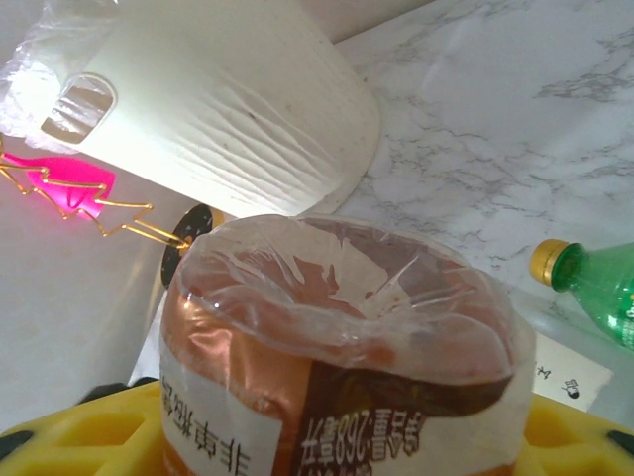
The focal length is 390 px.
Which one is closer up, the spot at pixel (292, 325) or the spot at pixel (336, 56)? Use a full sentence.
Between the spot at pixel (336, 56) and the spot at pixel (292, 325), the nearer to the camera turns out to be the spot at pixel (292, 325).
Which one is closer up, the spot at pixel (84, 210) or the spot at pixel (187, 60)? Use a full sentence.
Between the spot at pixel (187, 60) and the spot at pixel (84, 210), the nearer to the camera turns out to be the spot at pixel (187, 60).
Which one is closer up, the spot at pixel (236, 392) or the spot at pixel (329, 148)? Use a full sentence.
Between the spot at pixel (329, 148) and the spot at pixel (236, 392), the nearer to the camera turns out to be the spot at pixel (236, 392).
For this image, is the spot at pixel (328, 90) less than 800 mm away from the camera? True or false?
True
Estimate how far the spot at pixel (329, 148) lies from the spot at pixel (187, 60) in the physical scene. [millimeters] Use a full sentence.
The segment joining the spot at pixel (187, 60) and the spot at pixel (329, 148) has a length of 156 mm.
